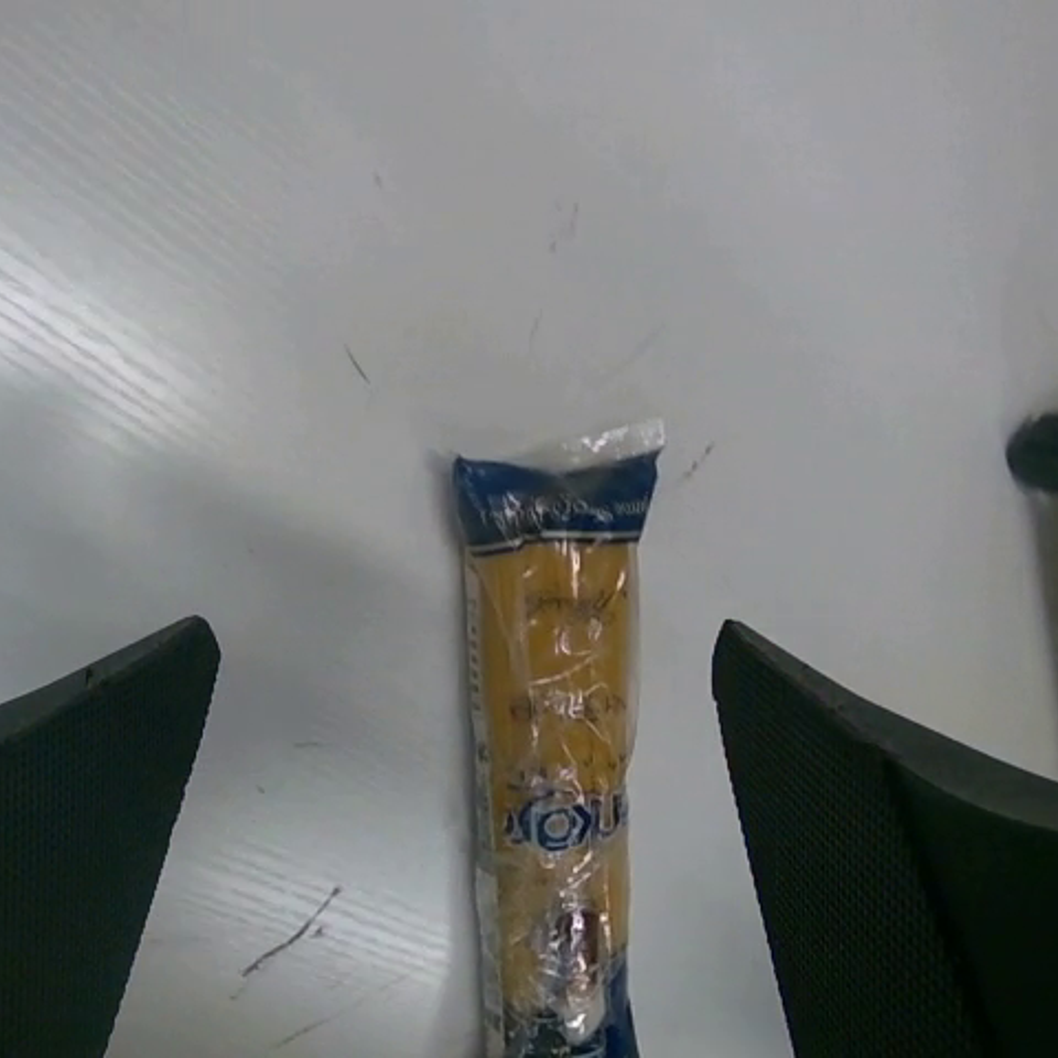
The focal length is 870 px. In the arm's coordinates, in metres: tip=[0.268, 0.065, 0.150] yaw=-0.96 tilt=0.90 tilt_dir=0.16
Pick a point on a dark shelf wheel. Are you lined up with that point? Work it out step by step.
Dark shelf wheel: pixel (1048, 450)
Going straight down, the gripper lands at: (262, 548)
Gap right in the image ≈ 0.384 m
Gap up in the image ≈ 0.033 m
Image right, in the arm's axes = (cos(yaw), sin(yaw)) = (cos(-0.96), sin(-0.96)) = (0.574, -0.819)
Image up, in the arm's axes = (-sin(yaw), cos(yaw)) = (0.819, 0.574)
Move = gap right * image right + gap up * image up = 0.384 * (0.574, -0.819) + 0.033 * (0.819, 0.574) = (0.247, -0.296) m
Target = tip + move = (0.268, 0.065) + (0.247, -0.296) = (0.515, -0.231) m
Length of the move = sqrt(0.247^2 + (-0.296)^2) = 0.386 m
Lined up (within 0.02 m)? 0.386 >= 0.02, so no
